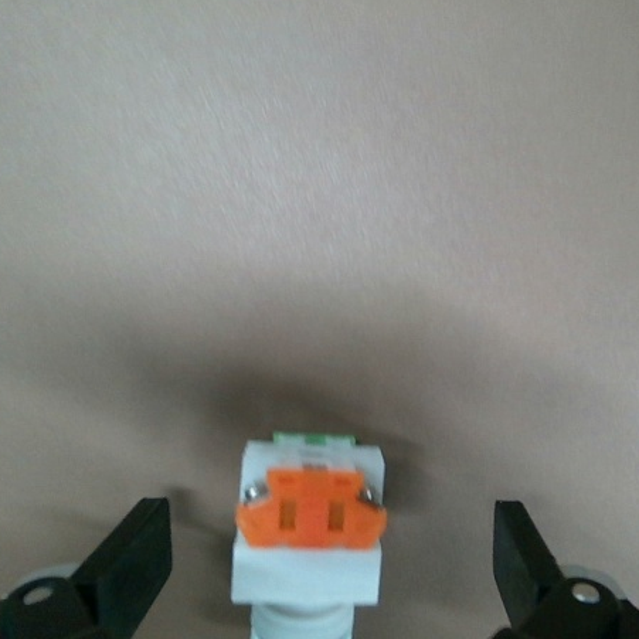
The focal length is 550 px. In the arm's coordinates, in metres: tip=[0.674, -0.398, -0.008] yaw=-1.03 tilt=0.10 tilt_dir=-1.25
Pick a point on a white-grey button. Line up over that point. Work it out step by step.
White-grey button: at (308, 574)
Spot straight below the gripper: (334, 512)
Gap right in the picture: about -0.008 m
Gap up in the picture: about -0.003 m
Picture right, in the arm's axes = (cos(yaw), sin(yaw)) = (cos(-1.03), sin(-1.03)) = (0.515, -0.857)
Picture up, in the arm's axes = (-sin(yaw), cos(yaw)) = (0.857, 0.515)
Move = gap right * picture right + gap up * picture up = -0.008 * (0.515, -0.857) + (-0.003) * (0.857, 0.515) = (-0.007, 0.005) m
Target = tip + move = (0.674, -0.398) + (-0.007, 0.005) = (0.667, -0.393) m
Length of the move = sqrt((-0.007)^2 + 0.005^2) = 0.009 m
Lined up before moving (within 0.02 m)? 0.009 < 0.02, so yes
